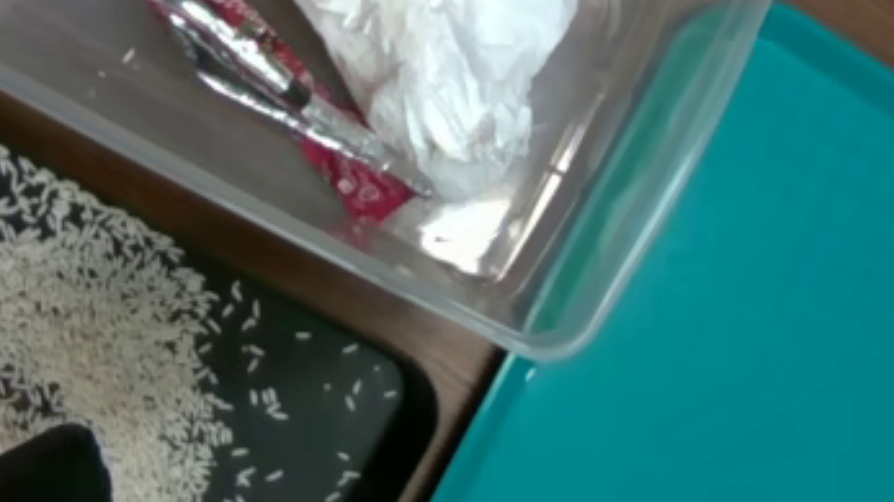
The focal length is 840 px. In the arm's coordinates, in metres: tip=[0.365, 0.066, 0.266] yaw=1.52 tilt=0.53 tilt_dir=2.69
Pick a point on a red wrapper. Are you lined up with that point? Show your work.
Red wrapper: at (372, 191)
Going straight down, the gripper lands at: (385, 296)
Error right in the picture ~ -0.001 m
Error up in the picture ~ 0.033 m
Picture right, in the arm's axes = (cos(yaw), sin(yaw)) = (cos(1.52), sin(1.52)) = (0.051, 0.999)
Picture up, in the arm's axes = (-sin(yaw), cos(yaw)) = (-0.999, 0.051)
Move = error right * picture right + error up * picture up = -0.001 * (0.051, 0.999) + 0.033 * (-0.999, 0.051) = (-0.033, 0.001) m
Target = tip + move = (0.365, 0.066) + (-0.033, 0.001) = (0.332, 0.067) m
Distance to move = sqrt((-0.033)**2 + 0.001**2) = 0.033 m
Lined up (within 0.02 m)? 0.033 >= 0.02, so no
